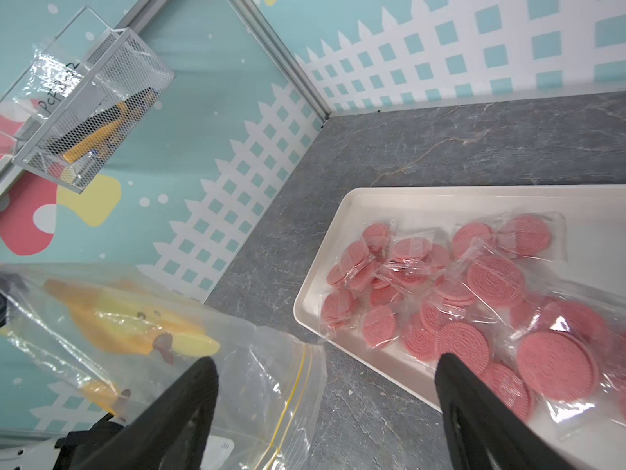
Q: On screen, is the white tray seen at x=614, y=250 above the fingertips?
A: Yes.
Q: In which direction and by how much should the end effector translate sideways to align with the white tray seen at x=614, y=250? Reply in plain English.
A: Approximately 25.1 cm to the right.
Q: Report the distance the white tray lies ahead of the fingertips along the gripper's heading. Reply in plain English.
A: 13.4 cm ahead.
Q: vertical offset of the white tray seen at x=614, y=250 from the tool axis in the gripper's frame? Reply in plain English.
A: Move the gripper 3.0 cm down.
